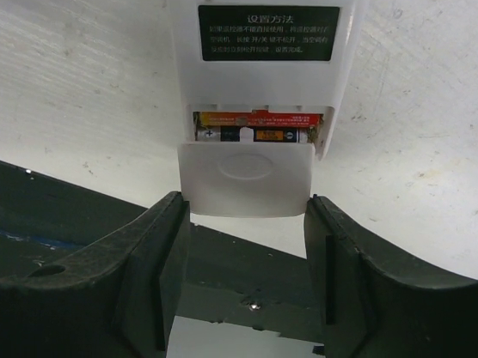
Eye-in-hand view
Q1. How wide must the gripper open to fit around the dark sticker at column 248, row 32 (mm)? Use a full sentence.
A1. For the dark sticker at column 248, row 32, the width is 15 millimeters.

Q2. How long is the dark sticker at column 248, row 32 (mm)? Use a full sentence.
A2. End to end, the dark sticker at column 248, row 32 spans about 37 millimeters.

